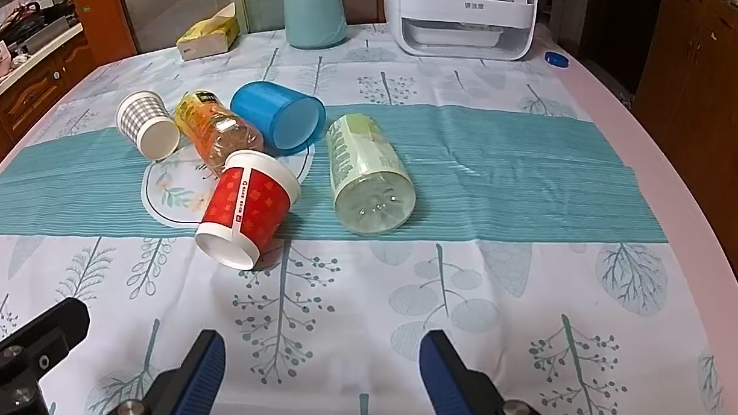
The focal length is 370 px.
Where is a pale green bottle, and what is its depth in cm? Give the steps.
Position in the image: (369, 174)
Endpoints: (328, 180), (405, 167)
Span in the image = sqrt((405 - 328)**2 + (180 - 167)**2) = 78 px
Real span ~ 6.1 cm
Depth = focal length * real span / span in the image = 370 * 6.1 / 78 = 28.9 cm
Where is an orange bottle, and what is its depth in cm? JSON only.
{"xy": [219, 132], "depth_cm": 32.9}
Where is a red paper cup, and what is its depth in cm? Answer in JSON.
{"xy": [249, 210], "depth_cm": 26.9}
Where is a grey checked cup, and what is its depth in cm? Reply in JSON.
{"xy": [141, 117], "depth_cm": 38.1}
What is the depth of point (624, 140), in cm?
37.7
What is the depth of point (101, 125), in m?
0.514
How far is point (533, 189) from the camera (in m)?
0.328
